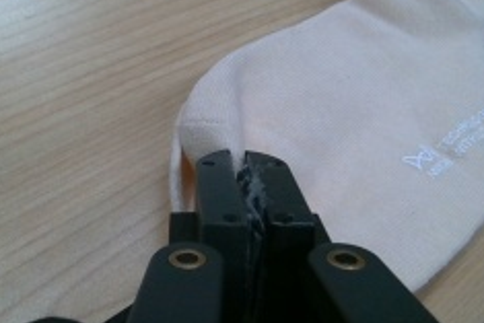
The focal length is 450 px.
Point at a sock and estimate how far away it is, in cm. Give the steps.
Pixel: (410, 95)
Endpoints: (289, 30), (480, 220)
Apparent size = √((480 - 289)² + (220 - 30)²) = 269 px
Physical size ≈ 8.3 cm
Distance from the camera = focal length × physical size / apparent size = 450 × 8.3 / 269 = 13.9 cm
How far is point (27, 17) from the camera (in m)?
0.152
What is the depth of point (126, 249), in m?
0.115
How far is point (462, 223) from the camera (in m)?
0.122
